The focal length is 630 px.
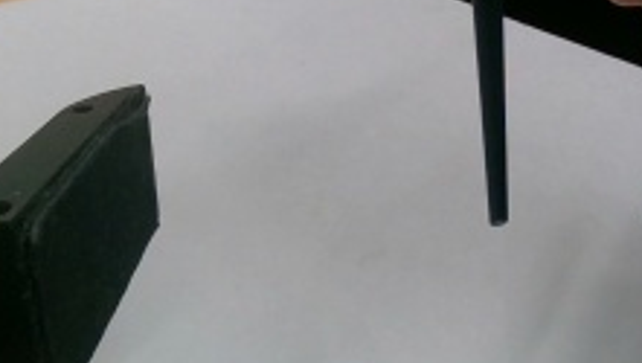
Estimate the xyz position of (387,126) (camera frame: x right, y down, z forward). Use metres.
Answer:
(0.038, -0.032, 0.354)

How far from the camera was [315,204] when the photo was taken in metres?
0.29

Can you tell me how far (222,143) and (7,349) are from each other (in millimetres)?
249

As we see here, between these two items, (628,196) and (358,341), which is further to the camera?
(628,196)

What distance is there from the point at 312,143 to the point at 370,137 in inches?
1.34

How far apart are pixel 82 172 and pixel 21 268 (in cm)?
1.5

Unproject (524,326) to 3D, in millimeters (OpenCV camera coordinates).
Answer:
(81, 57, 255)

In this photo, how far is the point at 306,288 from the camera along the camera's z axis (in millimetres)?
253

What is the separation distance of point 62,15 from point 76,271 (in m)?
0.37

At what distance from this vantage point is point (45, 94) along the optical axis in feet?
1.08

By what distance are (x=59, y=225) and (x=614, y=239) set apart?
0.29 meters

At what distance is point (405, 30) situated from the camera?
45.4cm

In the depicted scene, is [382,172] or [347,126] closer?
[382,172]

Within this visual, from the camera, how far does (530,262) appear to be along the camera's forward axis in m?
0.28

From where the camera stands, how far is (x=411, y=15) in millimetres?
477

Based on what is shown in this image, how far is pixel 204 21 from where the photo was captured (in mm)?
421

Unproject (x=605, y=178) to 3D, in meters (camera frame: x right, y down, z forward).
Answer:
(0.156, -0.002, 0.343)

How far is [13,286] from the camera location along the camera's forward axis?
6.9 cm

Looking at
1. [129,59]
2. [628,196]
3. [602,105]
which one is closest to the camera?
[628,196]

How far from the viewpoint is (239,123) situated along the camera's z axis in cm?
33.5

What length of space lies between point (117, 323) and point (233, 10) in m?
0.28

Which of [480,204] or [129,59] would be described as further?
[129,59]

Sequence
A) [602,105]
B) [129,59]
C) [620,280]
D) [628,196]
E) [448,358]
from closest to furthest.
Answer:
[448,358] → [620,280] → [628,196] → [129,59] → [602,105]
